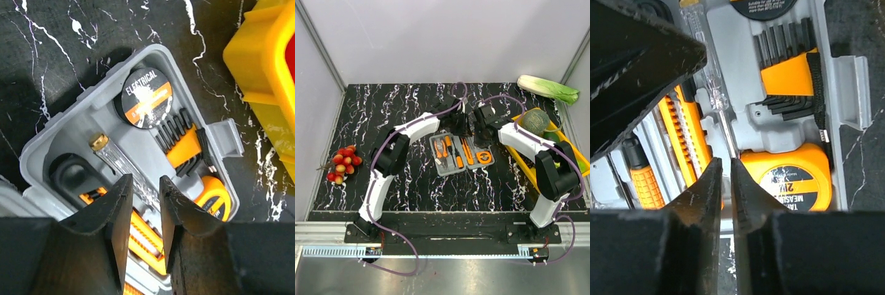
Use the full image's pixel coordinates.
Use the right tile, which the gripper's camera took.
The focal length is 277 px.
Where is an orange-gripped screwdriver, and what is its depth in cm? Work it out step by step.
Pixel: (646, 185)
Edge pixels: (630, 176), (651, 168)
Apparent size = sqrt((651 - 630)**2 + (176 - 168)**2) = 22 px
Real size ~ 1.7 cm
Distance = focal length * real size / apparent size = 277 * 1.7 / 22 = 21.4 cm
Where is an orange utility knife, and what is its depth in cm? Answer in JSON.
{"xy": [683, 139], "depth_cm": 19.8}
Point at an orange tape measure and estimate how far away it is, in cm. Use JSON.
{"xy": [791, 178], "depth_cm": 18.7}
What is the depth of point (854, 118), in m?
0.156
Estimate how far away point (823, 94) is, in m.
0.167
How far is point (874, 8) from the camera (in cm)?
16.6
